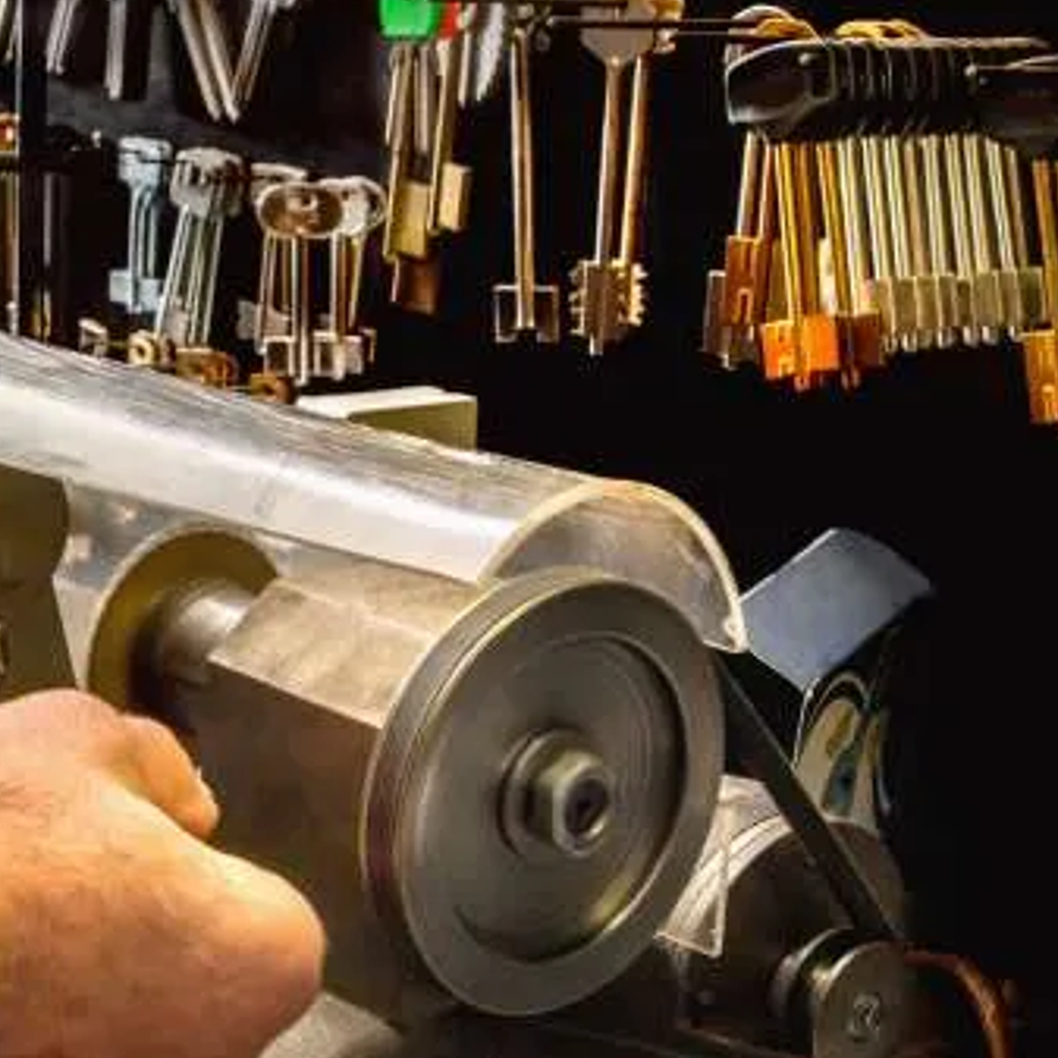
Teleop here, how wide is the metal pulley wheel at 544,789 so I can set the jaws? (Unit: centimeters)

8.7 cm

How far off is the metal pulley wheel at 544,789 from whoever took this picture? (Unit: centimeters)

65.3 cm

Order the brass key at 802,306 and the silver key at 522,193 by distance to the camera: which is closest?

the brass key

